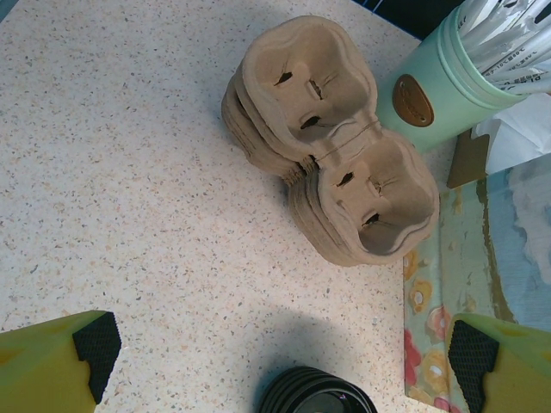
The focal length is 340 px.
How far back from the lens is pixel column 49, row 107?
31.2 centimeters
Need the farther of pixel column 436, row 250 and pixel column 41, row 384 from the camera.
pixel column 436, row 250
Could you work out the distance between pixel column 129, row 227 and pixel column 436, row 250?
30.5 centimeters
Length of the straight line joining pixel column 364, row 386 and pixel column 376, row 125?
26.0 centimeters
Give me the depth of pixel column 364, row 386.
34.0 centimeters
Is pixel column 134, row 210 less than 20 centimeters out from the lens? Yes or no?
no
